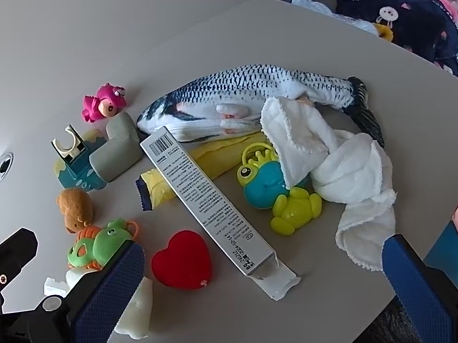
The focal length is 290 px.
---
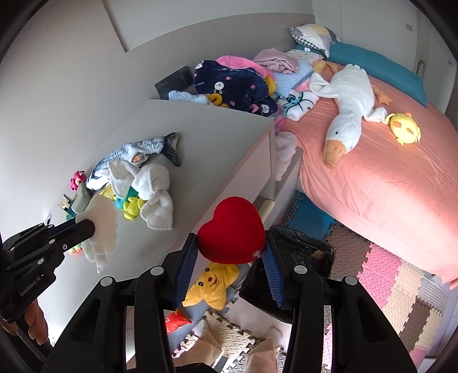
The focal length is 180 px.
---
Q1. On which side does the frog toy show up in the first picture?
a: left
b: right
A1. a

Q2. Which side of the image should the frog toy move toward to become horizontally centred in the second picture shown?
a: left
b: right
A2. b

